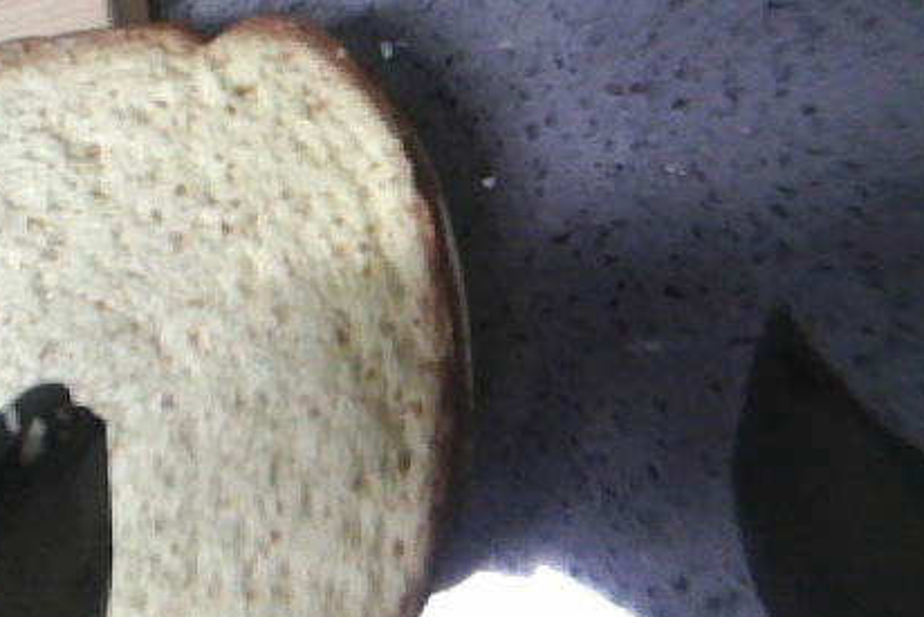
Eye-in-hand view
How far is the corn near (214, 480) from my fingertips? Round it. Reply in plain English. I can't see the corn here.
